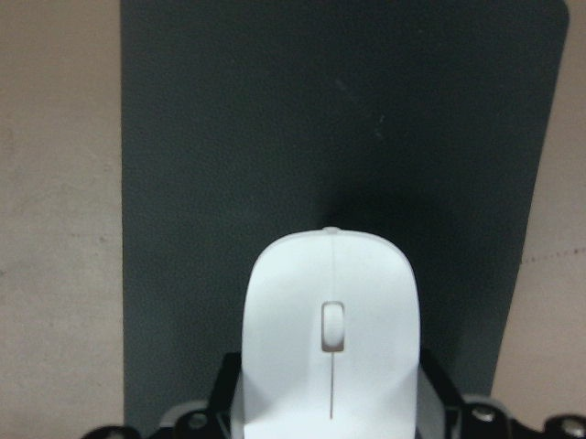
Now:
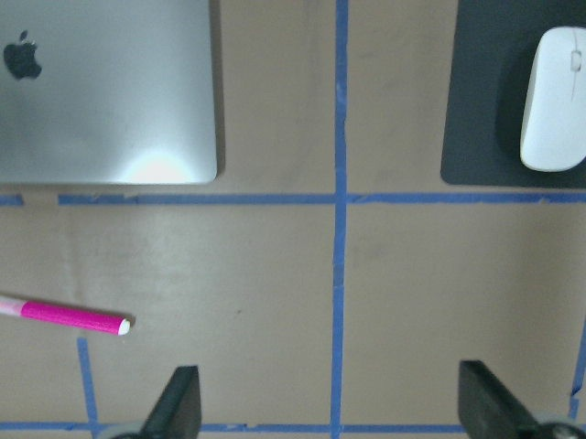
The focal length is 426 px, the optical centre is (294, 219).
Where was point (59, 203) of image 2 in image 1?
out of view
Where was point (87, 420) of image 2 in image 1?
out of view
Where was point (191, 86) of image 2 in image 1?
out of view
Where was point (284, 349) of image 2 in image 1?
out of view
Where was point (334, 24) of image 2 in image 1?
out of view
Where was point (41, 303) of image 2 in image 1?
out of view
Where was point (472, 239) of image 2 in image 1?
out of view
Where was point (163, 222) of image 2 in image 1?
out of view
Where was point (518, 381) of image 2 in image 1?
out of view
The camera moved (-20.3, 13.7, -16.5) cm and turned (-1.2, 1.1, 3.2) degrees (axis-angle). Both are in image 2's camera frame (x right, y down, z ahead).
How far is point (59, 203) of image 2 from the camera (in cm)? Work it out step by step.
Same point in image 1: out of view, so can't triangulate
Depth ≈ 37.7 cm
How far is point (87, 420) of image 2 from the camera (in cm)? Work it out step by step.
Same point in image 1: out of view, so can't triangulate
Depth ≈ 43.4 cm
